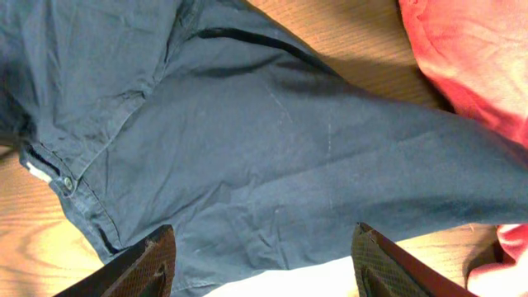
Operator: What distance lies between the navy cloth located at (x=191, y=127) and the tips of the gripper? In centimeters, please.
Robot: 22.0cm
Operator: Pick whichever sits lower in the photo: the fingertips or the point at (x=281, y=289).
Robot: the point at (x=281, y=289)
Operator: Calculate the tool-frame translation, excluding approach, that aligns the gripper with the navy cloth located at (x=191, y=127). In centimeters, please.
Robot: 7.8cm left, 3.1cm down
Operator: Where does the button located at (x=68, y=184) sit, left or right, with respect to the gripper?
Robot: left
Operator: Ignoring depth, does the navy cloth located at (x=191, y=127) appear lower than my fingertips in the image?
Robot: no
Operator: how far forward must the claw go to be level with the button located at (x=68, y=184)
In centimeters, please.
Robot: 22.6cm
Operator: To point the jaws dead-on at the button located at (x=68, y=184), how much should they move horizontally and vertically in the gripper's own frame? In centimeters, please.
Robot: 25.8cm left, 12.0cm down
